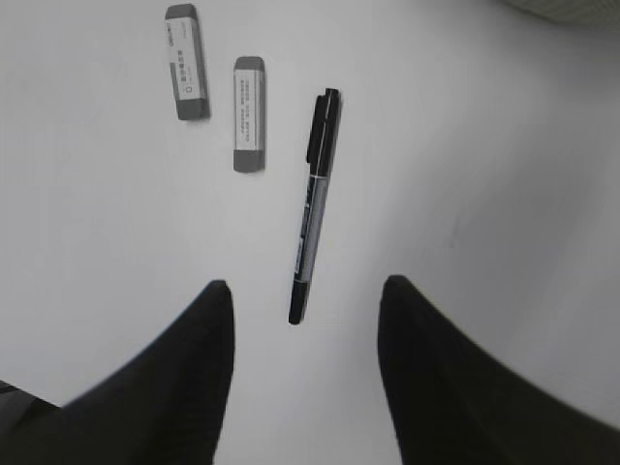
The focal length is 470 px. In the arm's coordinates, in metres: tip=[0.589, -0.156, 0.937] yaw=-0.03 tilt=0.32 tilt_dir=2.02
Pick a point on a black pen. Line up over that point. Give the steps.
Black pen: pixel (327, 104)
Going straight down, the gripper lands at: (343, 218)
Gap right in the image ≈ -0.009 m
Gap up in the image ≈ 0.066 m
Image right, in the arm's axes = (cos(yaw), sin(yaw)) = (cos(-0.03), sin(-0.03)) = (1.000, -0.030)
Image up, in the arm's axes = (-sin(yaw), cos(yaw)) = (0.030, 1.000)
Move = gap right × image right + gap up × image up = -0.009 × (1.000, -0.030) + 0.066 × (0.030, 1.000) = (-0.007, 0.066) m
Goal = tip + move = (0.589, -0.156) + (-0.007, 0.066) = (0.582, -0.090) m
Distance to move = √((-0.007)² + 0.066²) = 0.066 m
Lined up before moving (within 0.02 m)? 0.066 ≥ 0.02, so no
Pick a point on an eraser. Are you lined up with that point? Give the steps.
Eraser: pixel (248, 157)
Going straight down, the gripper lands at: (343, 218)
Gap right in the image ≈ -0.054 m
Gap up in the image ≈ 0.036 m
Image right, in the arm's axes = (cos(yaw), sin(yaw)) = (cos(-0.03), sin(-0.03)) = (1.000, -0.030)
Image up, in the arm's axes = (-sin(yaw), cos(yaw)) = (0.030, 1.000)
Move = gap right × image right + gap up × image up = -0.054 × (1.000, -0.030) + 0.036 × (0.030, 1.000) = (-0.053, 0.038) m
Goal = tip + move = (0.589, -0.156) + (-0.053, 0.038) = (0.536, -0.118) m
Distance to move = √((-0.053)² + 0.038²) = 0.065 m
Lined up (within 0.02 m)? 0.065 ≥ 0.02, so no
